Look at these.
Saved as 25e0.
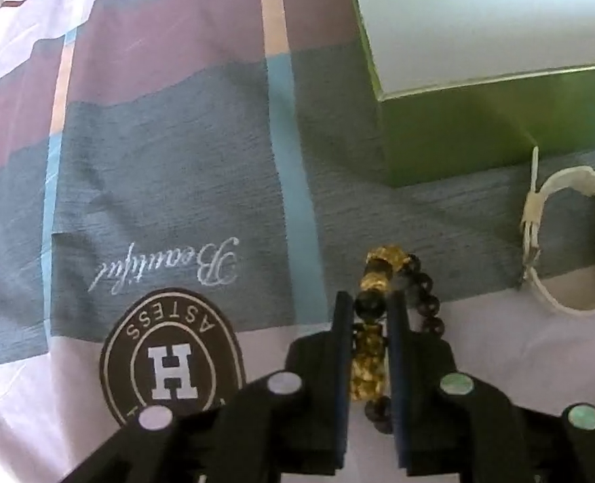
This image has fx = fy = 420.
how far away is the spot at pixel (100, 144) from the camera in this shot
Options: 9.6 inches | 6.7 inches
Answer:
9.6 inches
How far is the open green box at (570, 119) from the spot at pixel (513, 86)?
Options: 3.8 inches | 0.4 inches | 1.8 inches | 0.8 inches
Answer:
1.8 inches
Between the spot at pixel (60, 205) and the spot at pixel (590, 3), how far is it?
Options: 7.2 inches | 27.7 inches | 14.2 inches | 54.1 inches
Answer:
14.2 inches
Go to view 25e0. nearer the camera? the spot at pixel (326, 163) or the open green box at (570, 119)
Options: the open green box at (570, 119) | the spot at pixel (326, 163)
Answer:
the open green box at (570, 119)
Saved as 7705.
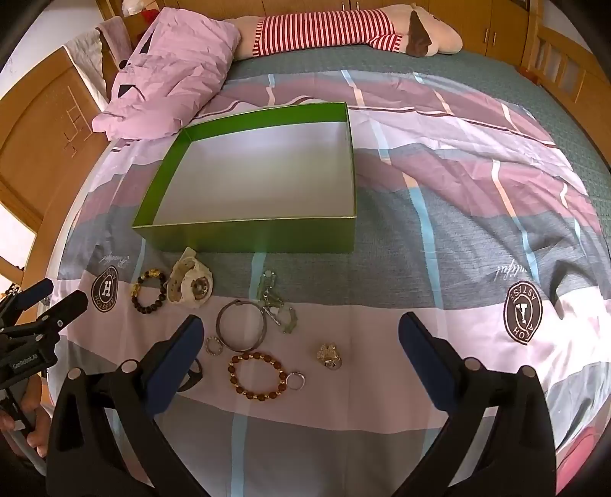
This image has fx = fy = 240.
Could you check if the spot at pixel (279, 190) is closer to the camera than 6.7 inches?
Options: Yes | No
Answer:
No
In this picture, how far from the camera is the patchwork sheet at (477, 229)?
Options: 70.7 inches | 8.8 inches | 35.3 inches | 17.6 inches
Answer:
8.8 inches
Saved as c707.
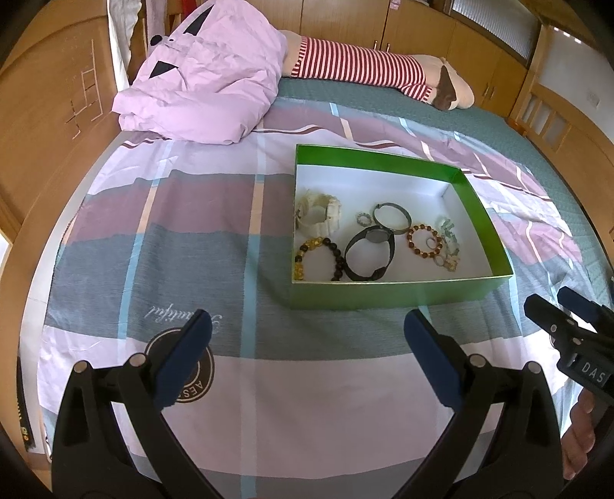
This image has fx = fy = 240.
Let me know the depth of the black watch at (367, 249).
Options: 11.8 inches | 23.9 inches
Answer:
11.8 inches
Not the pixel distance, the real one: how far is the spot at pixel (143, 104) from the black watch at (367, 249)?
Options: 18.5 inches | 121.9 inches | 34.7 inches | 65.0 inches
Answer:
18.5 inches
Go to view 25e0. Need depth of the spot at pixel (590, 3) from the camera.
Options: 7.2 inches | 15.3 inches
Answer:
7.2 inches
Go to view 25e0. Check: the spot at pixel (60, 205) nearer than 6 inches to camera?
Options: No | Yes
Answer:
No
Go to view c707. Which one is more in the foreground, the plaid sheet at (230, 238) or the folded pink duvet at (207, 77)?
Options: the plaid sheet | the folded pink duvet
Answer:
the plaid sheet
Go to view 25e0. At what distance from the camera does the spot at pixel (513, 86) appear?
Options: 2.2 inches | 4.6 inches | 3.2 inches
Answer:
4.6 inches
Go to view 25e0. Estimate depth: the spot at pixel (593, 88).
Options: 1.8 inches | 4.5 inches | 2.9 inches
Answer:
4.5 inches
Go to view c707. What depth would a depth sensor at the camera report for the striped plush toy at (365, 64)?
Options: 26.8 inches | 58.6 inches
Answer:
26.8 inches
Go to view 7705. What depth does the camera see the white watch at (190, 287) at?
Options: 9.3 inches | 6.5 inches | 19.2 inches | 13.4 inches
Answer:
9.3 inches
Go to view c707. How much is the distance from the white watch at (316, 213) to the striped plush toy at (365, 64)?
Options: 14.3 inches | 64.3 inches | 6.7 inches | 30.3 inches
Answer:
30.3 inches
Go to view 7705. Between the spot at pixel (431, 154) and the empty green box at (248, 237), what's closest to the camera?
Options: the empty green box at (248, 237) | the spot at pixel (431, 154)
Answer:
the empty green box at (248, 237)
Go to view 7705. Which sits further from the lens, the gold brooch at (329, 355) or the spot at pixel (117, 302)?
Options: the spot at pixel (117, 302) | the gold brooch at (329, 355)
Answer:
the spot at pixel (117, 302)
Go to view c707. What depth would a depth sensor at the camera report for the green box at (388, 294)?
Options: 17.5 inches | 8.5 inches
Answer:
8.5 inches
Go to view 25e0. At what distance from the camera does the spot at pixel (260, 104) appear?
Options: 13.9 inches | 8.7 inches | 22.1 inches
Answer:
8.7 inches
